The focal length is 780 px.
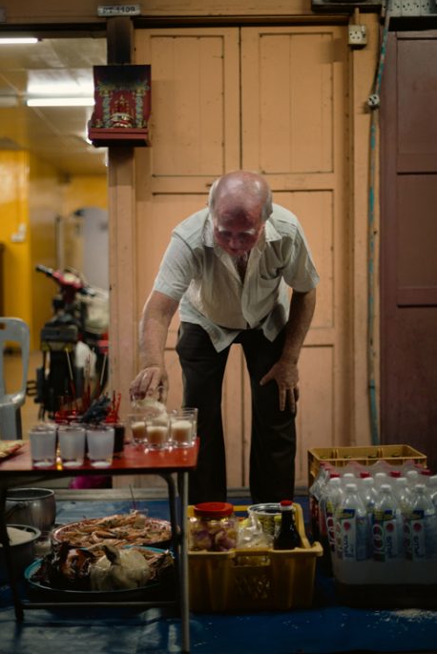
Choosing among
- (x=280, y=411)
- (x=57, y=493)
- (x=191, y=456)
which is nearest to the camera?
(x=191, y=456)

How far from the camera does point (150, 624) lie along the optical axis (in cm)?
265

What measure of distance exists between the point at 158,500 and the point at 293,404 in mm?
1290

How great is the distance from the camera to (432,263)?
453 centimetres

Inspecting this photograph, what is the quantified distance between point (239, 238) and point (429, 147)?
2.11m

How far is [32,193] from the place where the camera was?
1337 centimetres

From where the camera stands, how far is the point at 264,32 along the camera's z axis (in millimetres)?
4492

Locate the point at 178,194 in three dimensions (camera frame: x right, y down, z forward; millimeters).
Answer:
(-229, -771, 4535)

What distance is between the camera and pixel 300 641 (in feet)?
8.28

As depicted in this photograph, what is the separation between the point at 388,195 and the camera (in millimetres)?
4499

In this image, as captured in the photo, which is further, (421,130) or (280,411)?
(421,130)

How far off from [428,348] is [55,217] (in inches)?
461

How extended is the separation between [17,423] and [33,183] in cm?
989

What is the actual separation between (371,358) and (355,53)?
1727mm

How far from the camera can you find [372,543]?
280cm

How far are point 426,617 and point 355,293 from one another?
2.14 m

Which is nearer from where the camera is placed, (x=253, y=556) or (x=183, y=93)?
(x=253, y=556)

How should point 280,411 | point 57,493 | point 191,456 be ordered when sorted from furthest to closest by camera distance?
point 57,493 → point 280,411 → point 191,456

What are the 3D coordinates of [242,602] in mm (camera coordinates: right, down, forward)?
(86, 973, 2768)

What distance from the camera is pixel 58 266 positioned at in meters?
15.6

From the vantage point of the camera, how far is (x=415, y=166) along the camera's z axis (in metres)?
4.50

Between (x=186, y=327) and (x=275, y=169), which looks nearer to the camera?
(x=186, y=327)

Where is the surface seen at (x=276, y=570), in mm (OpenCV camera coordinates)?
(202, 853, 2740)
